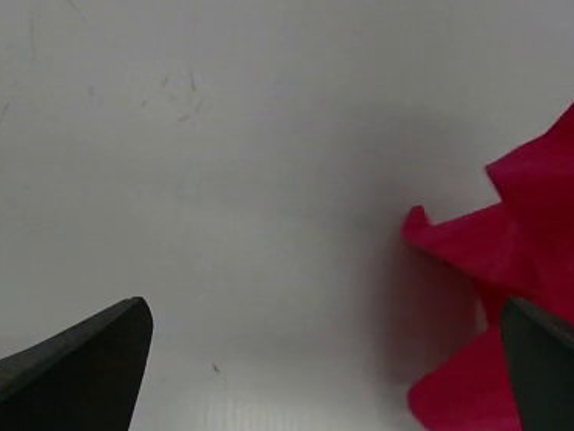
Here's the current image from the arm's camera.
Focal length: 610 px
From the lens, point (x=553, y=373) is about 11.2 cm away.
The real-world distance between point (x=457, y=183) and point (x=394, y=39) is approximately 13.7 cm.
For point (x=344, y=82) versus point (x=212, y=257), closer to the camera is point (x=212, y=257).
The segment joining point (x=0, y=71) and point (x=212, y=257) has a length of 18.3 cm.
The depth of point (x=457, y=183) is 49.5 cm.
